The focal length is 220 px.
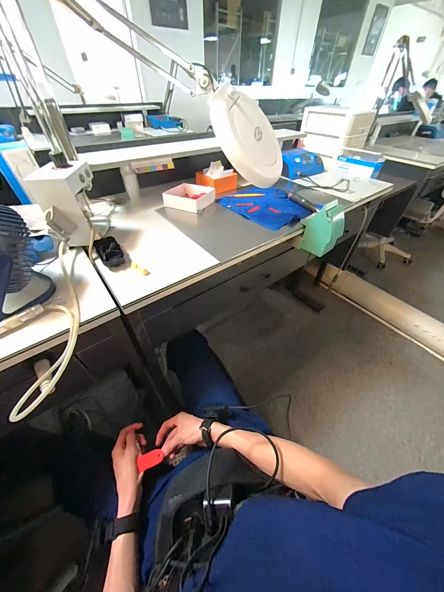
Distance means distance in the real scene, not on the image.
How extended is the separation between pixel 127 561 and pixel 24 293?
0.508m

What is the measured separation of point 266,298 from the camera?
164.4cm

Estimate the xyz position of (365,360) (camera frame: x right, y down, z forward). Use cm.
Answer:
(83.6, 37.6, 127.1)

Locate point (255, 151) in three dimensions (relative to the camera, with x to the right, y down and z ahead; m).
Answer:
(0.078, -0.335, 0.506)

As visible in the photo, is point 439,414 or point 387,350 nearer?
point 439,414

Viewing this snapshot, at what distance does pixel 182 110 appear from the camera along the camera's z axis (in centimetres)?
202.7

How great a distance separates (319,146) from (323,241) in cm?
110.0

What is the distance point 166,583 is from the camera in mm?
333

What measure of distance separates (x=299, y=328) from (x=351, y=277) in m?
0.555

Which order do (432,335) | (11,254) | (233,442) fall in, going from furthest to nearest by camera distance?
(432,335)
(233,442)
(11,254)

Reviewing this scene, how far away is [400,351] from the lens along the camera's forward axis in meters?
1.311

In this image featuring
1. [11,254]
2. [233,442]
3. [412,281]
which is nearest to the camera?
[11,254]

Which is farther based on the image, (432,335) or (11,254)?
(432,335)

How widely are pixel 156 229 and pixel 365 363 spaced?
1.326m

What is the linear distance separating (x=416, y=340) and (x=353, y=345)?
366mm

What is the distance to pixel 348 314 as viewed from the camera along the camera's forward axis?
1498mm

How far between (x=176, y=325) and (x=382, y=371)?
4.134ft

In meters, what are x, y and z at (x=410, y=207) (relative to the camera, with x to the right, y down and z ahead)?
(1.180, -0.550, 1.366)

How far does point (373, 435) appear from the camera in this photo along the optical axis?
100.1 cm

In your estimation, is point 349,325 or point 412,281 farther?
point 412,281

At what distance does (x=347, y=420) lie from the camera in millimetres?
1038

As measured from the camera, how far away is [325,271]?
5.009ft

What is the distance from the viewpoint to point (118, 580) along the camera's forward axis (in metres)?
0.355
